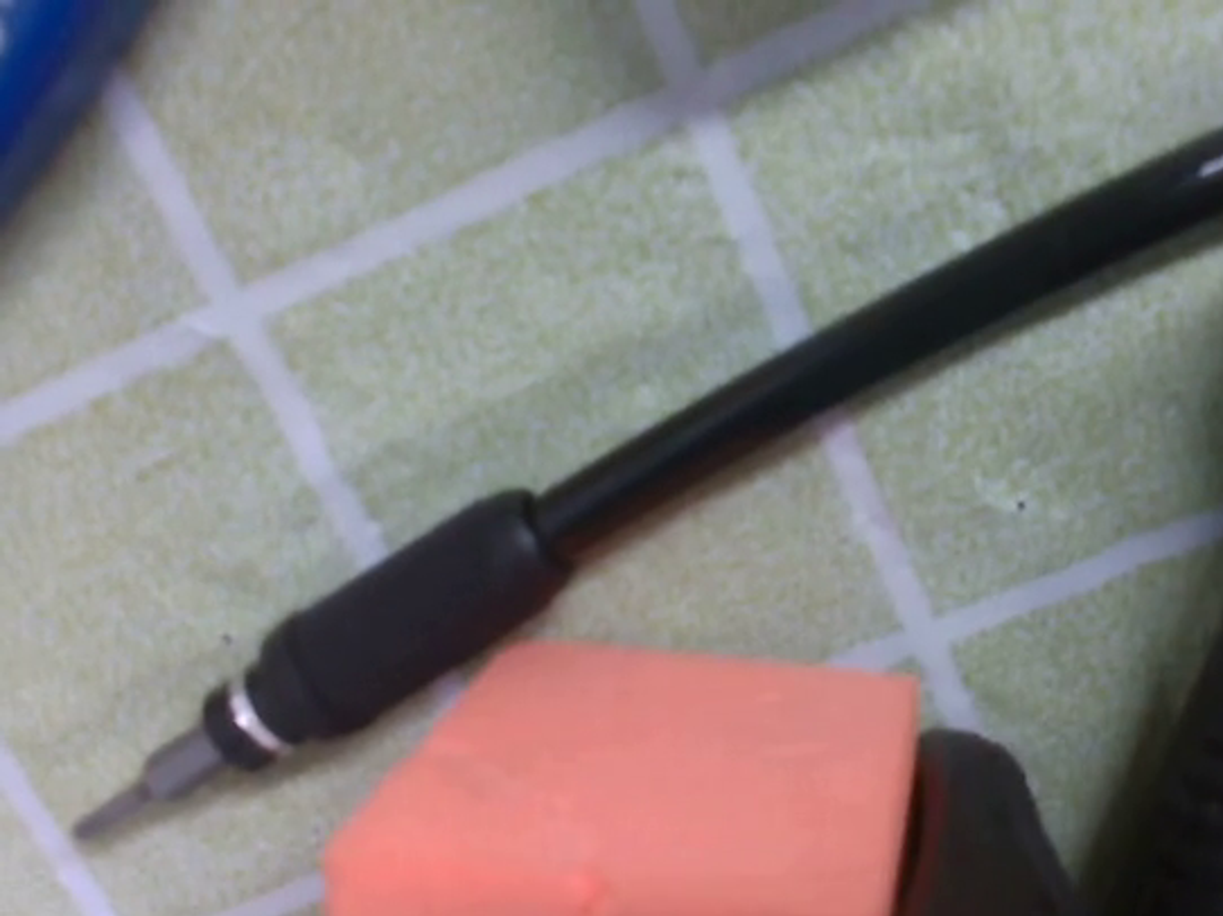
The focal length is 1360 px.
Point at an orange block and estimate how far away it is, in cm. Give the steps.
Pixel: (623, 878)
Edges: (326, 862), (896, 862)
Apparent size = 896 - 326 = 570 px
Physical size ≈ 3.6 cm
Distance from the camera = focal length · physical size / apparent size = 1360 · 3.6 / 570 = 8.6 cm
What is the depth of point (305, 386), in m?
0.110
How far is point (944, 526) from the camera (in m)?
0.112
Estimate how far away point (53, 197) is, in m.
0.106
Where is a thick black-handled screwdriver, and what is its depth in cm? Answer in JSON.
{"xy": [357, 653], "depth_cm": 10.7}
